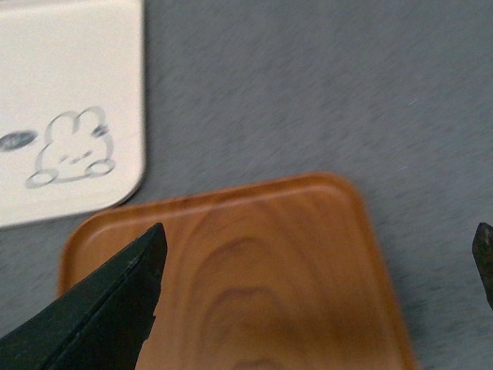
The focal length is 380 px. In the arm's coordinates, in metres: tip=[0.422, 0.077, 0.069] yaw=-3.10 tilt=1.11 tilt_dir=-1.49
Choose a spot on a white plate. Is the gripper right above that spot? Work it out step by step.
White plate: at (62, 135)
Spot straight below the gripper: (310, 328)
Error right in the picture ≈ -0.214 m
Error up in the picture ≈ 0.152 m
Picture right, in the arm's axes = (cos(yaw), sin(yaw)) = (cos(-3.10), sin(-3.10)) = (-0.999, -0.042)
Picture up, in the arm's axes = (-sin(yaw), cos(yaw)) = (0.042, -0.999)
Move = error right * picture right + error up * picture up = -0.214 * (-0.999, -0.042) + 0.152 * (0.042, -0.999) = (0.220, -0.143) m
Target = tip + move = (0.422, 0.077) + (0.220, -0.143) = (0.642, -0.066) m
Distance to move = sqrt(0.220^2 + (-0.143)^2) = 0.262 m
Lined up (within 0.02 m)? 0.262 >= 0.02, so no
